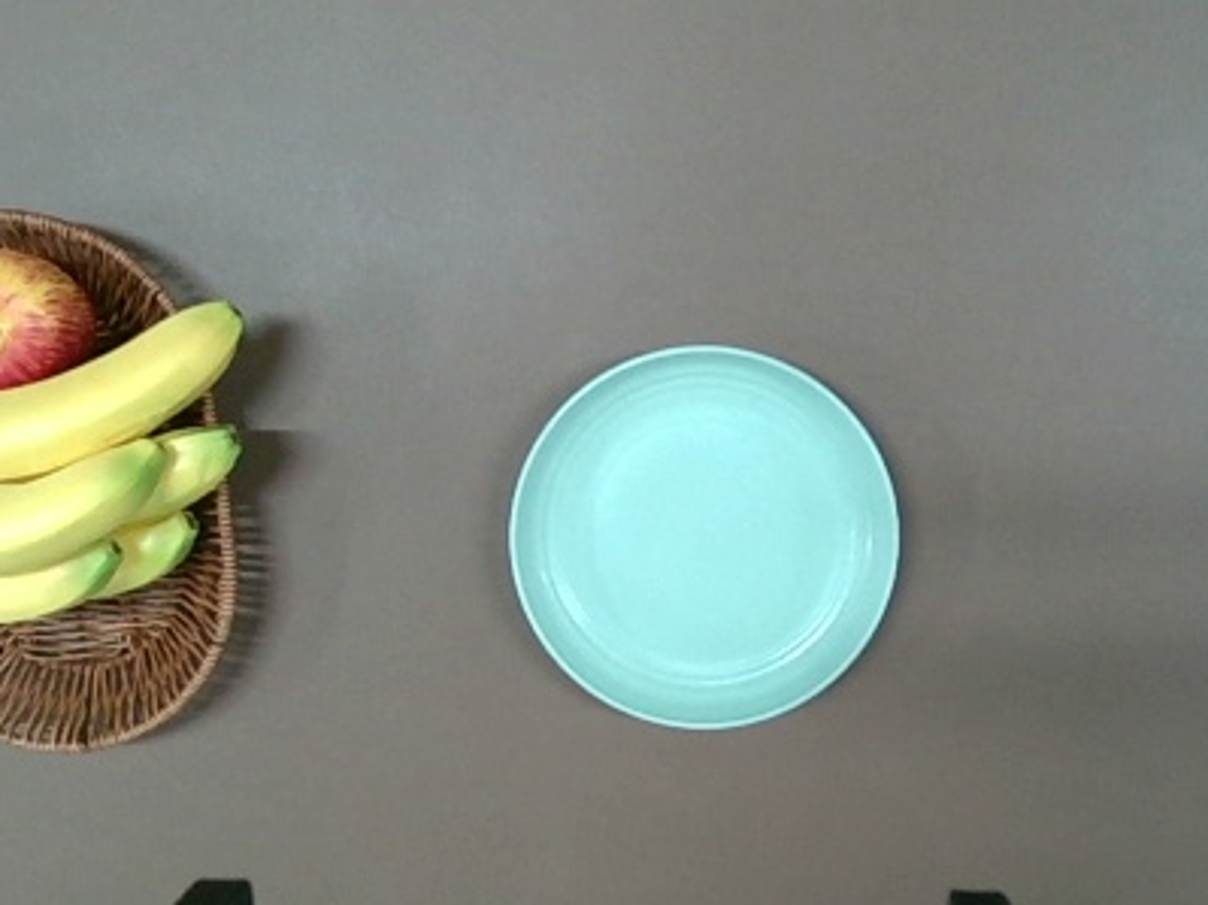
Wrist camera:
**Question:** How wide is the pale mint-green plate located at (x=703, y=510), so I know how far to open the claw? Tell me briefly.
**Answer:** Maybe 19.9 cm.

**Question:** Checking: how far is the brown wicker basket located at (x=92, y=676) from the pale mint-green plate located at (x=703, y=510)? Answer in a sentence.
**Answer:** The distance is about 34.6 cm.

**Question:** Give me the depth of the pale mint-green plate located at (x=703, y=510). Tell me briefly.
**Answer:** Close to 61.9 cm.

